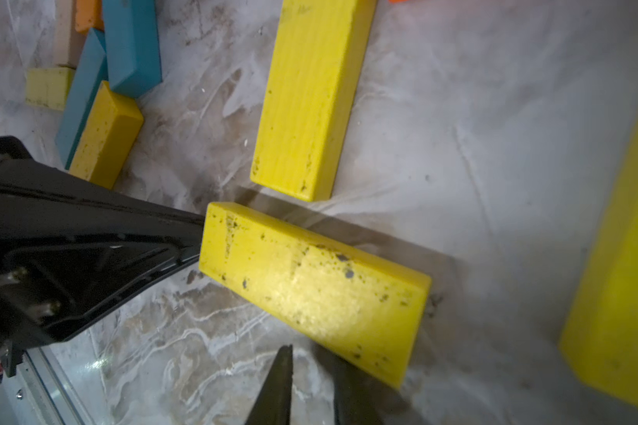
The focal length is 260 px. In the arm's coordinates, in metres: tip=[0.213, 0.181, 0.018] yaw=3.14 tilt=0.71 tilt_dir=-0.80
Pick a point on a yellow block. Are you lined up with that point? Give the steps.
Yellow block: at (116, 119)
Going straight down, the gripper lands at: (323, 353)
Gap right in the picture ≈ -0.124 m
Gap up in the picture ≈ 0.101 m
Picture right, in the arm's axes = (cos(yaw), sin(yaw)) = (cos(3.14), sin(3.14)) = (-1.000, 0.002)
Picture up, in the arm's axes = (-sin(yaw), cos(yaw)) = (-0.002, -1.000)
Move = gap right × picture right + gap up × picture up = -0.124 × (-1.000, 0.002) + 0.101 × (-0.002, -1.000) = (0.124, -0.101) m
Target = tip + move = (0.213, 0.181) + (0.124, -0.101) = (0.337, 0.080) m
Length of the move = √(0.124² + (-0.101)²) = 0.160 m
Lined up (within 0.02 m)? 0.160 ≥ 0.02, so no
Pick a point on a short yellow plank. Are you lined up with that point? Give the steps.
Short yellow plank: at (47, 81)
Going straight down, the gripper lands at: (323, 353)
Gap right in the picture ≈ -0.231 m
Gap up in the picture ≈ 0.146 m
Picture right, in the arm's axes = (cos(yaw), sin(yaw)) = (cos(3.14), sin(3.14)) = (-1.000, 0.002)
Picture up, in the arm's axes = (-sin(yaw), cos(yaw)) = (-0.002, -1.000)
Move = gap right × picture right + gap up × picture up = -0.231 × (-1.000, 0.002) + 0.146 × (-0.002, -1.000) = (0.231, -0.146) m
Target = tip + move = (0.213, 0.181) + (0.231, -0.146) = (0.444, 0.035) m
Length of the move = √(0.231² + (-0.146)²) = 0.273 m
Lined up (within 0.02 m)? 0.273 ≥ 0.02, so no
